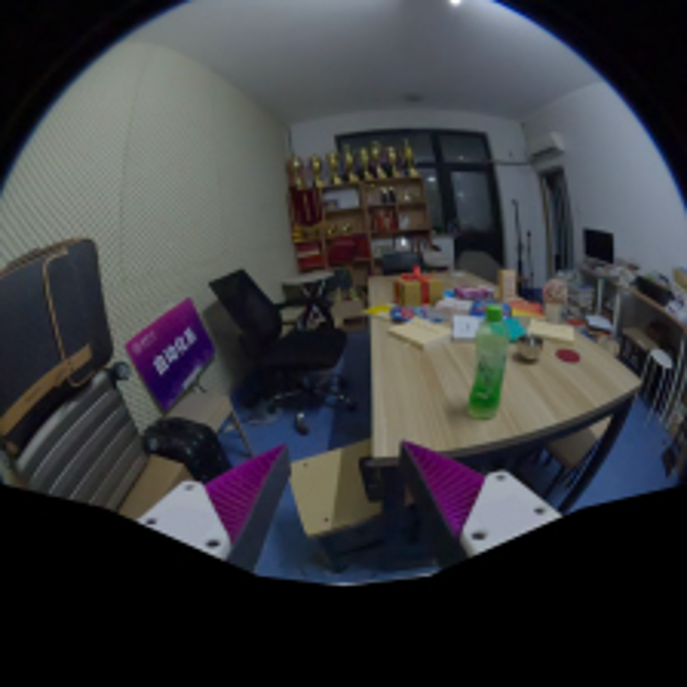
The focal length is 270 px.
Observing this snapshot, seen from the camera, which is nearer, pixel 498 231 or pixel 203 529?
pixel 203 529

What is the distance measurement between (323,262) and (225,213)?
1781 millimetres

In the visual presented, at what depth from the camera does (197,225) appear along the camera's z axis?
1.46 m

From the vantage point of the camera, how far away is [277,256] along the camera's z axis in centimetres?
280.3

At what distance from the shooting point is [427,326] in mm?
891

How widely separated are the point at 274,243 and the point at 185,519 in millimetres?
2962

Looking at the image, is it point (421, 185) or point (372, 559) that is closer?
point (372, 559)

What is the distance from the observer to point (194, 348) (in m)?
1.41

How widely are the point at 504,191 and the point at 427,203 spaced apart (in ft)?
4.19

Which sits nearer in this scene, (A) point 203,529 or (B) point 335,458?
(A) point 203,529

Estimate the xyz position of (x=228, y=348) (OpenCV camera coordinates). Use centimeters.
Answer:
(-86.9, 4.5, 186.7)

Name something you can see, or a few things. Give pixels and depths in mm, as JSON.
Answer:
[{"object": "black office chair", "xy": [271, 338], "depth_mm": 1750}, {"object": "green bottle", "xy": [489, 366], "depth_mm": 408}, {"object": "purple banner", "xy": [170, 354], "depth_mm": 1207}, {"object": "long wooden table", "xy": [430, 394], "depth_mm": 565}]

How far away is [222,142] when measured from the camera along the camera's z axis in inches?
59.95

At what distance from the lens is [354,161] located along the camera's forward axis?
2917 mm

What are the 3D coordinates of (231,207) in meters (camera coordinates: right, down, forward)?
(-0.920, -1.093, 1.830)

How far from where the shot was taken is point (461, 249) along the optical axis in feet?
11.06

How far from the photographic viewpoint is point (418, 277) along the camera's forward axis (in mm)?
1165

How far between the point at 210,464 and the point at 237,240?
1.77 m
